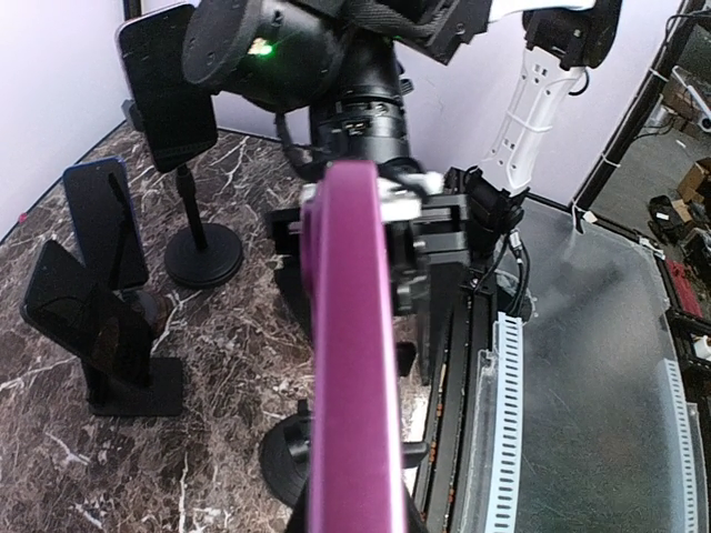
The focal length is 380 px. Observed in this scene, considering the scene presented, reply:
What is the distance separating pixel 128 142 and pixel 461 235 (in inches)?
28.65

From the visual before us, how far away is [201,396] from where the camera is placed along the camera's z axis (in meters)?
0.388

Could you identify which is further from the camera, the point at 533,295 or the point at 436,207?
the point at 533,295

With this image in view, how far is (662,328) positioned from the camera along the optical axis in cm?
55.9

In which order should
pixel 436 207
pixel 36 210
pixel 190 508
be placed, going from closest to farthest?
pixel 436 207 → pixel 190 508 → pixel 36 210

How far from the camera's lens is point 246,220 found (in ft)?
1.858

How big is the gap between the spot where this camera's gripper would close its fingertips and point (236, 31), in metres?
0.157

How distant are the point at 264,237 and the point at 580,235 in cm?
61.4

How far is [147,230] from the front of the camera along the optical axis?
0.523 m

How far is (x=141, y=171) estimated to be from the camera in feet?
1.987

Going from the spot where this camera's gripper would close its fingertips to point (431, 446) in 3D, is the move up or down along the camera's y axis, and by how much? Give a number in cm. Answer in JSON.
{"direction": "down", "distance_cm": 14.9}

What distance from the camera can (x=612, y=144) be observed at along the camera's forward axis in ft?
1.914

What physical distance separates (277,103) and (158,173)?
538 mm

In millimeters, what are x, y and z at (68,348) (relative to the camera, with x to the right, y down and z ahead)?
(-202, 58, 222)

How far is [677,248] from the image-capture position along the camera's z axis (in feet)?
7.192

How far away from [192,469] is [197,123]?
1.115 ft

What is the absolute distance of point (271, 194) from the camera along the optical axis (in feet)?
2.004

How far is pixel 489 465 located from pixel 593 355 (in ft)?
0.870

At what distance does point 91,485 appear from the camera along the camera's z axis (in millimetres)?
295

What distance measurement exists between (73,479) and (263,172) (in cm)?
55.0

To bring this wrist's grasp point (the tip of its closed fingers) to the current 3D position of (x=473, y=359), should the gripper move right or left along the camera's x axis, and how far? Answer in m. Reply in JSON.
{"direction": "right", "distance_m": 0.163}

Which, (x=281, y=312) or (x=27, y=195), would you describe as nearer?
(x=281, y=312)

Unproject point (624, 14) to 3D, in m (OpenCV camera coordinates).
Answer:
(0.465, -0.423, 0.418)

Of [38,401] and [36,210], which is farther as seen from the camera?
[36,210]

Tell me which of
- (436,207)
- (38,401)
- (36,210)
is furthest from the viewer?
(36,210)

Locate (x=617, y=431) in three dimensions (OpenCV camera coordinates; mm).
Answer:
(388, 234, 417)

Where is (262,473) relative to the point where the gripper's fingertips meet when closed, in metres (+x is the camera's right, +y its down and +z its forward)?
(-0.088, 0.156, 0.254)
